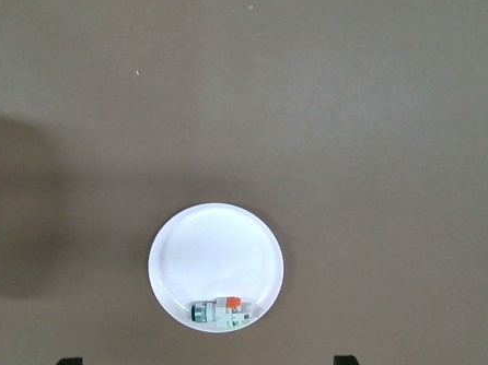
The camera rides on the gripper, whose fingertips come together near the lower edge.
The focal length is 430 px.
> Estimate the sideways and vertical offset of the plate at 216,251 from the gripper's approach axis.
left 14mm, then down 47mm
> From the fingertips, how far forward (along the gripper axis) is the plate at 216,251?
417mm
